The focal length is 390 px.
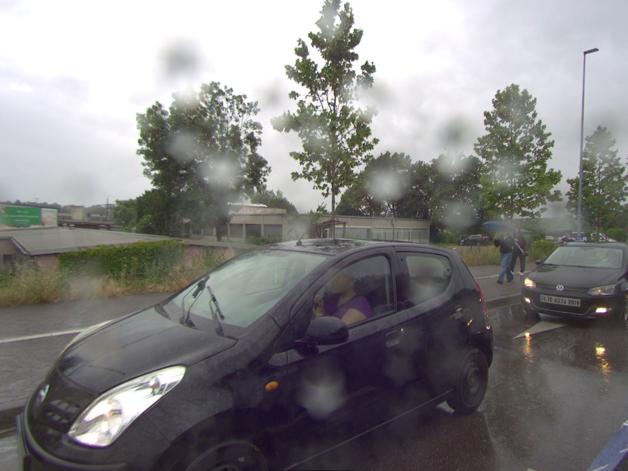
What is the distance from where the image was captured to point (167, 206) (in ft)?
110

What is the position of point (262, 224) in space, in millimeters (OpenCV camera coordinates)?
(-6645, -1425, 50631)

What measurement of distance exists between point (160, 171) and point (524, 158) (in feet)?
85.7

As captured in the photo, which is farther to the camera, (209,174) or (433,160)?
(433,160)

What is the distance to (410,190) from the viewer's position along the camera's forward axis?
232 feet

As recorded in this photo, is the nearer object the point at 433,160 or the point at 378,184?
the point at 433,160

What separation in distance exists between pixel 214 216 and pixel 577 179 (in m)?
28.0

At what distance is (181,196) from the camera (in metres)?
33.4

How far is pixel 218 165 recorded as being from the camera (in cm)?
3654

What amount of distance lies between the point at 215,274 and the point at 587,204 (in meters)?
31.5

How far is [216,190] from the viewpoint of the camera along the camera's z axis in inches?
1373

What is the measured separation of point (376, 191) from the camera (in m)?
75.3

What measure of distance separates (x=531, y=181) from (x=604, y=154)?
1196 centimetres

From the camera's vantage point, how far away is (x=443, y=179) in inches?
2649

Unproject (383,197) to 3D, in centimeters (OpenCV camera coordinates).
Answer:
(1300, -683, 7288)

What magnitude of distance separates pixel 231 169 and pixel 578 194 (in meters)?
27.9

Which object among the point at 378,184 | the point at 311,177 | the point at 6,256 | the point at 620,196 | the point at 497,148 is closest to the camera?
the point at 311,177

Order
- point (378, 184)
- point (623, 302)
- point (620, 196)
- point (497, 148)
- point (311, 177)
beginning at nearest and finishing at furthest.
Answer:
point (623, 302), point (311, 177), point (497, 148), point (620, 196), point (378, 184)

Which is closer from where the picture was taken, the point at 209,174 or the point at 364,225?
the point at 209,174

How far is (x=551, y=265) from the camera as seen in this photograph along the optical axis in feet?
22.3

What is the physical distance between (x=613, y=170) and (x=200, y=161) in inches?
1275

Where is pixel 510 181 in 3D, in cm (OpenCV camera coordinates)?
(966, -254, 1895)

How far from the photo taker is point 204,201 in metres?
38.2
